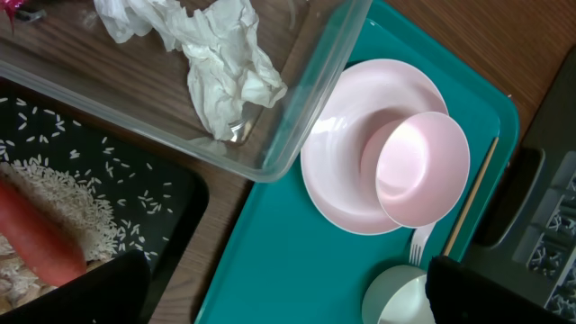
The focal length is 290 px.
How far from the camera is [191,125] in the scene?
0.266 m

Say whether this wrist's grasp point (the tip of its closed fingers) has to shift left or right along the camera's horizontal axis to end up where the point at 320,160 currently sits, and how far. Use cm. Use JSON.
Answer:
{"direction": "right", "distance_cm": 3.4}

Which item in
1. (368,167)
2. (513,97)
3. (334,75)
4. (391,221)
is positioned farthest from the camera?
(513,97)

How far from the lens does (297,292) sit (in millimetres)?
329

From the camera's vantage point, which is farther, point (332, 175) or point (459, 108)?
point (459, 108)

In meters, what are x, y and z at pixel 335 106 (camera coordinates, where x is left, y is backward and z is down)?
(-0.047, -0.301, -0.058)

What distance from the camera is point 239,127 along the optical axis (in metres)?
0.274

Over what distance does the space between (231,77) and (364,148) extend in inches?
6.25

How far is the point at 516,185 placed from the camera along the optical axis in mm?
397

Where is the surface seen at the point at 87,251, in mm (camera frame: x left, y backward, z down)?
(172, -248, 76)

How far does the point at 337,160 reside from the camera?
0.314 meters

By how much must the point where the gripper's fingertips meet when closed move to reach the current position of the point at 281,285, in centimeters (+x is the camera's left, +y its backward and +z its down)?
(0.8, -22.6, 10.2)

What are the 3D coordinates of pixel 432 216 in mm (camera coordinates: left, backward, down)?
(-154, -314, 58)

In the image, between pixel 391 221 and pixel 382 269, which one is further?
pixel 382 269

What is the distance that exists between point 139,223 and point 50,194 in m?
0.070

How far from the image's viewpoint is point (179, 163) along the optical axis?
0.269 m

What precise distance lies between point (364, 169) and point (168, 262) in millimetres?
217

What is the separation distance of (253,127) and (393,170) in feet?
0.560

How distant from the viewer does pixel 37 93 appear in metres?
0.224

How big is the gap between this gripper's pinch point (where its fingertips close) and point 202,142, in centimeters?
19.1

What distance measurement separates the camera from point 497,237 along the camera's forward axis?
0.387m

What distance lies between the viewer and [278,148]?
0.692 feet

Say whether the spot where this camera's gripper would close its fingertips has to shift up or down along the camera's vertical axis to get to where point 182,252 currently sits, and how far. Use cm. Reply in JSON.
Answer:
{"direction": "down", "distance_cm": 5.1}

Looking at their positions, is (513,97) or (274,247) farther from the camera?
(513,97)

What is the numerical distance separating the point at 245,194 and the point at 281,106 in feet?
0.315

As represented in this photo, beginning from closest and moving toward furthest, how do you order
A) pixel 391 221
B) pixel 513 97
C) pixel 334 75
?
1. pixel 334 75
2. pixel 391 221
3. pixel 513 97

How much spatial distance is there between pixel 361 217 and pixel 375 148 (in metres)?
0.081
